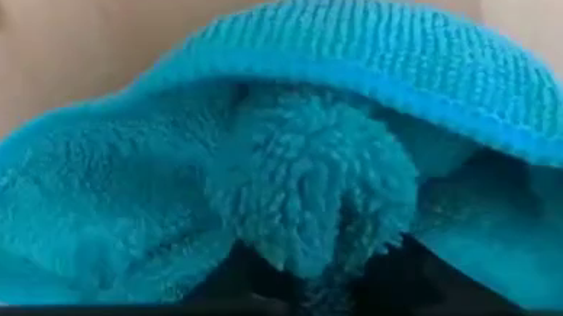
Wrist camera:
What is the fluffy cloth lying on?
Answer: It appears to be lying on a light brown surface.
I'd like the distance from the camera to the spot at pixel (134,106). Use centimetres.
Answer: 8.1
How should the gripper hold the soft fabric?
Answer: Pinch a fold gently, without yanking.
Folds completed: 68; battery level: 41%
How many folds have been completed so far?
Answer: 68 folds have been completed.
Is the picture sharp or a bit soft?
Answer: It looks a bit soft and blurry, especially toward the edges.
